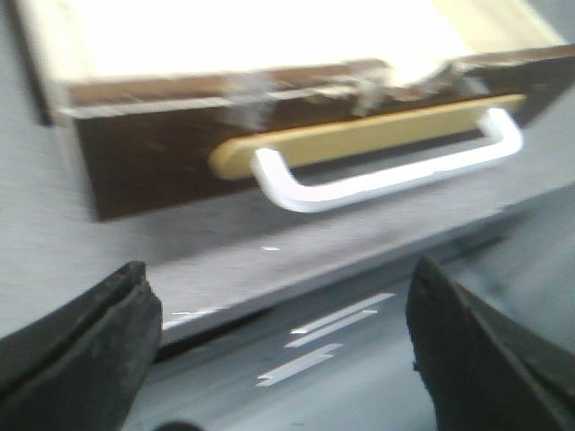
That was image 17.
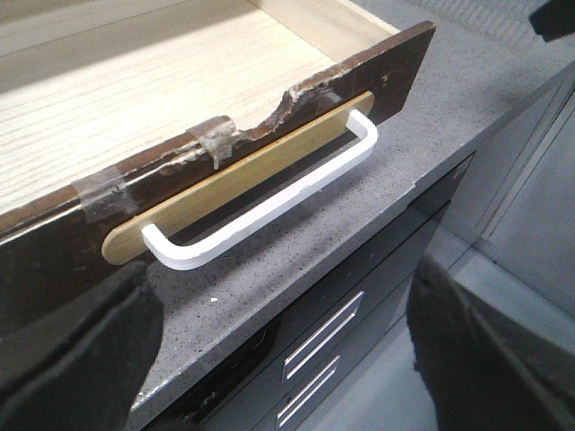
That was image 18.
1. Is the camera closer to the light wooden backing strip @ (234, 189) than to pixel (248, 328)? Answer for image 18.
Yes
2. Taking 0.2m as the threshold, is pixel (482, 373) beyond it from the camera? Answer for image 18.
No
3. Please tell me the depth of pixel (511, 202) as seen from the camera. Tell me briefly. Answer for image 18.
1.107m.
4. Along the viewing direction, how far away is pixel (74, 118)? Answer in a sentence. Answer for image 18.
It's about 0.309m away.
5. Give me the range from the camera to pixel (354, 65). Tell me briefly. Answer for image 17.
Looks like 0.196m.
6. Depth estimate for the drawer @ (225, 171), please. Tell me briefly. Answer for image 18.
About 0.240m.
